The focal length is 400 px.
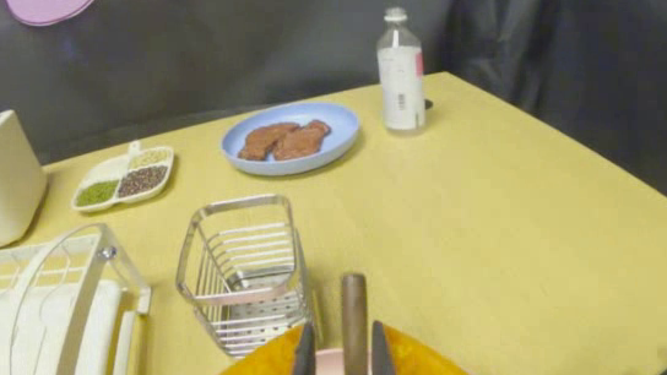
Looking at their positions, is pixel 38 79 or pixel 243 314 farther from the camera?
pixel 38 79

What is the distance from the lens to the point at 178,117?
2.686ft

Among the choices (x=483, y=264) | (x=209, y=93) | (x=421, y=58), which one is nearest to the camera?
(x=483, y=264)

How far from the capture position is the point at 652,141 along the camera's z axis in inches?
26.88

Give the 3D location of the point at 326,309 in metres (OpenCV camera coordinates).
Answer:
(-0.006, 0.119, 0.328)

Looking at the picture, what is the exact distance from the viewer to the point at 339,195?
0.464 meters

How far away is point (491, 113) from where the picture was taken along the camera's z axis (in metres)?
0.573

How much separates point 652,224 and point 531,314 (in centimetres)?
18.7

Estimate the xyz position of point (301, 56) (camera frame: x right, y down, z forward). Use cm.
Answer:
(-6.9, -31.0, 79.3)

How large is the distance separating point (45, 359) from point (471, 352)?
37.2cm

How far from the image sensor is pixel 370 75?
33.02 inches

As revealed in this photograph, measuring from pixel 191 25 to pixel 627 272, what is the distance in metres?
0.840

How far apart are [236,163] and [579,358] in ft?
1.530

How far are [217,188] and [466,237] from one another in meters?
0.322

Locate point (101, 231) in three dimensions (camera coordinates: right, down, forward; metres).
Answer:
(-0.199, 0.044, 0.301)

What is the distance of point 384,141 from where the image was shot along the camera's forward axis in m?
0.551

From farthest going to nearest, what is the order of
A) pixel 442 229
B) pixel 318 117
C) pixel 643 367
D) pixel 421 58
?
1. pixel 318 117
2. pixel 421 58
3. pixel 442 229
4. pixel 643 367

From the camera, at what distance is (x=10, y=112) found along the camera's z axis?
0.494 meters

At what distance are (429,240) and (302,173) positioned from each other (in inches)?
8.23

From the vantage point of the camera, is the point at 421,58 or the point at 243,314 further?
the point at 421,58

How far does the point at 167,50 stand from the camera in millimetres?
733

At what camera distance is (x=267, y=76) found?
806 mm

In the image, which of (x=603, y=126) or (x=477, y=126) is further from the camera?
(x=603, y=126)
